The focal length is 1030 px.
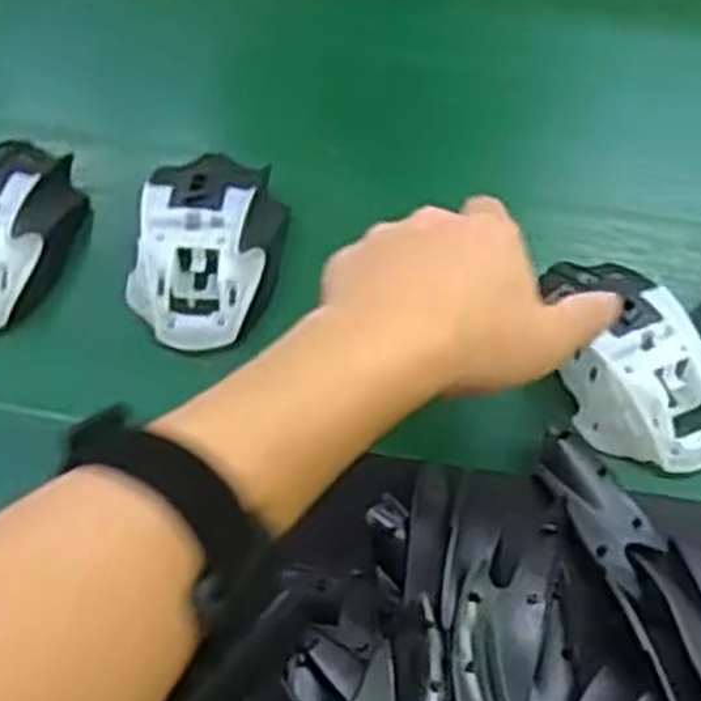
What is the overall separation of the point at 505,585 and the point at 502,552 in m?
0.014

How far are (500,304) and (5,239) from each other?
250 mm

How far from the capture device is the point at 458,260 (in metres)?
0.370

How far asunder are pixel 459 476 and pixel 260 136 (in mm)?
815

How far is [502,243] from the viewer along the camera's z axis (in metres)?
0.395

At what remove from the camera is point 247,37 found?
3.552 ft

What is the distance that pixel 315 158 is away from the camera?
1.156 metres

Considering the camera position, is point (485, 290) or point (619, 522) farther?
point (619, 522)

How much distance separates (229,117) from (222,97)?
23 millimetres

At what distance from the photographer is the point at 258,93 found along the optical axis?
1.139m

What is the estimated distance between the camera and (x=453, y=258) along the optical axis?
37.0 centimetres

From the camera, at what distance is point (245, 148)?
1.186m

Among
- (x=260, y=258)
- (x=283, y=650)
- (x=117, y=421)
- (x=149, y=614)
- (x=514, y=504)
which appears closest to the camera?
(x=149, y=614)

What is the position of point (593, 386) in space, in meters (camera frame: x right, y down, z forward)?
(0.107, 0.017, 0.456)

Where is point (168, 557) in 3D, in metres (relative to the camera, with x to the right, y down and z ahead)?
(-0.047, 0.054, 0.259)

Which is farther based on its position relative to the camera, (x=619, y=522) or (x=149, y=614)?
(x=619, y=522)

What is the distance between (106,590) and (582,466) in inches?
9.16

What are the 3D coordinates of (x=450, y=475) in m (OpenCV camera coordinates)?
(0.041, 0.051, 0.415)

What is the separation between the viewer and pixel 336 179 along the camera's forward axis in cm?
116.4

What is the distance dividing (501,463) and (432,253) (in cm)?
14.5

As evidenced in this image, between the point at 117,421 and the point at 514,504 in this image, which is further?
the point at 514,504

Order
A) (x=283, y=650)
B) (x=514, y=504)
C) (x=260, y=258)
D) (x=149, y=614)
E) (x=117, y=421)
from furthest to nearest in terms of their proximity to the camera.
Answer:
1. (x=260, y=258)
2. (x=514, y=504)
3. (x=283, y=650)
4. (x=117, y=421)
5. (x=149, y=614)

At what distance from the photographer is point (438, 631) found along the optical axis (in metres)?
0.362
